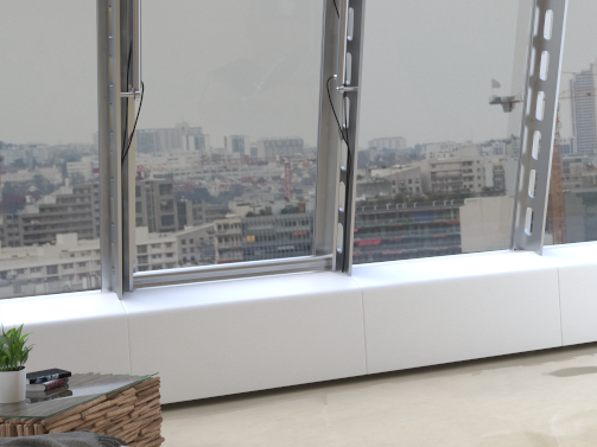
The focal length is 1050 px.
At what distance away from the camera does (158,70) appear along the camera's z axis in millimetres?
6656

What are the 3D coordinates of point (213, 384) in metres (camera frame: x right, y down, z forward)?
(-0.53, 1.01, 6.70)

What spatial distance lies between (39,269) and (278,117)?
180cm

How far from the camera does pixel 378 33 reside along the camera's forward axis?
707 centimetres

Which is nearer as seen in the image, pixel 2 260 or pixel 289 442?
pixel 289 442

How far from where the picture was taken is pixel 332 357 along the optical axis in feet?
22.8

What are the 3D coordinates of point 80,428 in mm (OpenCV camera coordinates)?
(-990, 935, 4957)

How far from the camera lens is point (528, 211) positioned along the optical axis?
7.84 meters

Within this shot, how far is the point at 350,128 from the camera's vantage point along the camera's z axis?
6.96 metres

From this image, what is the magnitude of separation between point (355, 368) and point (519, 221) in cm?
184

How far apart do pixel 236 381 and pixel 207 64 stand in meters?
2.02

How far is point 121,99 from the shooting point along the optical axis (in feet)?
21.6

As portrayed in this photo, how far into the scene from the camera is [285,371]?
22.5ft

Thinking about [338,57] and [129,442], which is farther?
[338,57]

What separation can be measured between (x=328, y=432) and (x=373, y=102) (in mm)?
2456

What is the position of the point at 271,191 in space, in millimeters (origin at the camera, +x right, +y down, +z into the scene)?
(-181, -219, 7166)

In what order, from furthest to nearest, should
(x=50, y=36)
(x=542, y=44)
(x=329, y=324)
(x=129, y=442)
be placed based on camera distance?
(x=542, y=44), (x=329, y=324), (x=50, y=36), (x=129, y=442)

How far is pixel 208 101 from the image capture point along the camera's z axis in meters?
6.83

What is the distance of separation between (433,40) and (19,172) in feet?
9.43

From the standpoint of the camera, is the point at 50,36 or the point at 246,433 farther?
the point at 50,36

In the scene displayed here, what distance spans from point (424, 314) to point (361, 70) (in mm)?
1725

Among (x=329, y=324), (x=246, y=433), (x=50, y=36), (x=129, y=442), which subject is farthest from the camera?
(x=329, y=324)

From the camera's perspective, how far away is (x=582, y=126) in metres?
7.85
